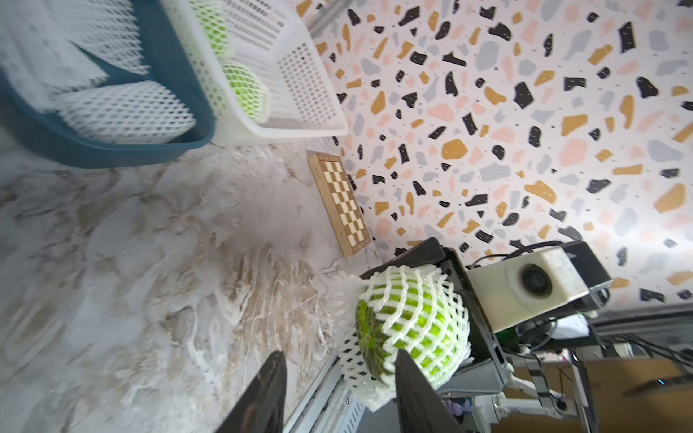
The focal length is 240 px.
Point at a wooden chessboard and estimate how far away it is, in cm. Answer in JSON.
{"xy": [341, 206], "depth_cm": 58.2}
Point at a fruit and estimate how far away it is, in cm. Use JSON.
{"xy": [412, 322], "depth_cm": 14.4}
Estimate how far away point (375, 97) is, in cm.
72.1
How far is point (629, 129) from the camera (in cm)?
53.5
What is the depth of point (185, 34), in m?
0.29
